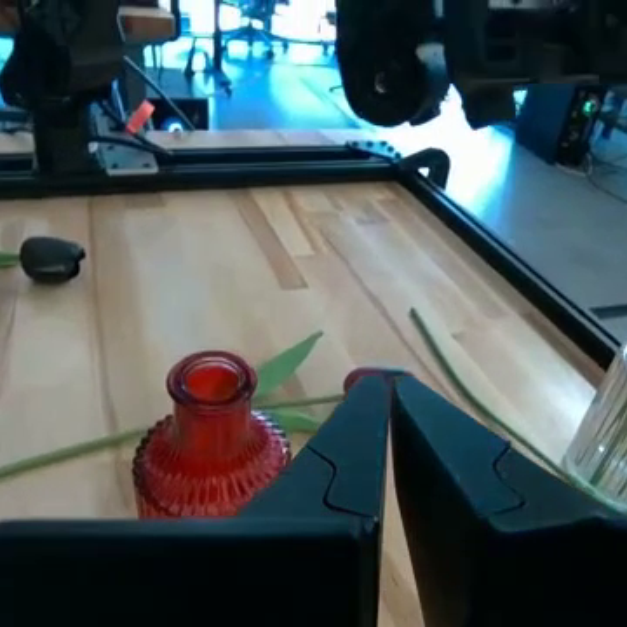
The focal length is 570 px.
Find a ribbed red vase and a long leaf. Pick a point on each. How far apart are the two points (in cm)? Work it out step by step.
Ribbed red vase: at (215, 450), depth ~ 19.2 cm
Long leaf: at (281, 366), depth ~ 36.0 cm
Difference in the image plane ~ 1.2 cm
Depth difference = 36.0 - 19.2 = 16.8 cm
Distance = sqrt(difference in the image plane**2 + depth difference**2) = sqrt(1.2**2 + 16.8**2) = 16.8 cm
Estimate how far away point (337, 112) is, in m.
3.721
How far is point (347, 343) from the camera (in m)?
0.417
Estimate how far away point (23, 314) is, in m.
0.401
